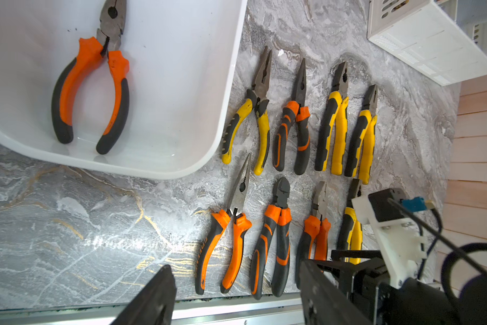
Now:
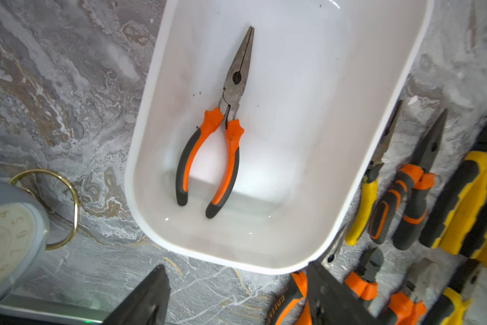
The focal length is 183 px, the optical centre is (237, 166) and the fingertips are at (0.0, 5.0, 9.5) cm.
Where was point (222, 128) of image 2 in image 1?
[105, 61]
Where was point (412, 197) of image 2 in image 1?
[299, 131]
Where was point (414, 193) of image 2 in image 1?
[298, 126]
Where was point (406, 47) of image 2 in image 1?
out of view
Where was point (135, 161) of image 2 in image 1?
out of view
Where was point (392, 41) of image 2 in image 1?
out of view
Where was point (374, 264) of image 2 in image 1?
[283, 191]
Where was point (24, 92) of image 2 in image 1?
out of view
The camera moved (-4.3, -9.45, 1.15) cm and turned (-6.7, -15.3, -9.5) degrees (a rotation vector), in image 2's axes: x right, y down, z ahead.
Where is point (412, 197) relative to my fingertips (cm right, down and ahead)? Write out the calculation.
In image 1: (299, 131)
Lens distortion: small
Without the rotation = (299, 131) rotated by (6.7, 15.3, 9.5) degrees = (372, 118)
Disparity in y = 118 - 197 = -79 px
Pixels from centre = 118 - 166 = -48 px
Depth = (focal length * move down - pixels from centre * move ahead) / disparity = (183 * (-9.45) - (-48) * 1.15) / (-79) = (-1729.35 - (-55.2)) / (-79) = -1674.15 / (-79) = 21.2 cm
Right of the camera ~ 20.3 cm
Down from the camera ~ 3.4 cm
From the fingertips = (right, down, depth) - fingertips = (20.3, 3.4, 21.2) - (0.0, 5.0, 9.5) = (20.3, -1.6, 11.7) cm
Between the fingers? no
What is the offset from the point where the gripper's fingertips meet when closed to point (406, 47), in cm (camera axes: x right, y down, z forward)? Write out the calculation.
In image 1: out of view, so can't triangulate
Estimated depth ~ 12.9 cm
Right of the camera ~ 11.9 cm
Down from the camera ~ -7.8 cm
From the fingertips = (right, down, depth) - fingertips = (11.9, -7.8, 12.9) - (0.0, 5.0, 9.5) = (11.9, -12.8, 3.4) cm
Between the fingers? no
